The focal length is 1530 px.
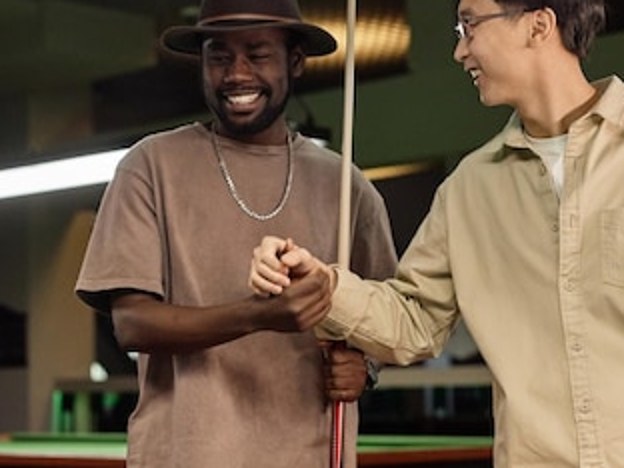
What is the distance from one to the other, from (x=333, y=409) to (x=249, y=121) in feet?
1.83

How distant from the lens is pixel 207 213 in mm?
2818

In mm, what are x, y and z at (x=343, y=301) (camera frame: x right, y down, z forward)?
(52, 114, 2606)

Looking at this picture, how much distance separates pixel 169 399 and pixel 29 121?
7.16m

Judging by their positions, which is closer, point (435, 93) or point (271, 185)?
point (271, 185)

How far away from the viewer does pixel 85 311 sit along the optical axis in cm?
1015

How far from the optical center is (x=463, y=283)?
2617 mm

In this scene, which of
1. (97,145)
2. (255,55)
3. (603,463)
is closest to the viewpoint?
(603,463)

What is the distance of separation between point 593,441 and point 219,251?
780mm

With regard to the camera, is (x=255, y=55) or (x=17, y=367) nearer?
(x=255, y=55)

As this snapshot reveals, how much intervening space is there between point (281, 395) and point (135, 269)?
35 cm

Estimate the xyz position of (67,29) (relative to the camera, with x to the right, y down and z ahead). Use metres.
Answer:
(-1.39, -1.17, 8.62)

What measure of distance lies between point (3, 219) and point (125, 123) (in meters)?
1.05

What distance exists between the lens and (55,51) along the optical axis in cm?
862

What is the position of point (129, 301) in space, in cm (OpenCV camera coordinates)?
(-33, 12, 272)

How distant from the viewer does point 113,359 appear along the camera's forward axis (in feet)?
37.2

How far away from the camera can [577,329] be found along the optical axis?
246cm

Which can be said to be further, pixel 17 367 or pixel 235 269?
pixel 17 367

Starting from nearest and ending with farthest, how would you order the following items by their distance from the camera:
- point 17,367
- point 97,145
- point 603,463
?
point 603,463
point 97,145
point 17,367

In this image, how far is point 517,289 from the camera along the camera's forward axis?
2.56 m

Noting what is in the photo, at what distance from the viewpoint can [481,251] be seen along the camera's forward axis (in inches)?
104

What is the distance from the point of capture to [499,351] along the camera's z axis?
254 centimetres

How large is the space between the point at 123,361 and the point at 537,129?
884 cm
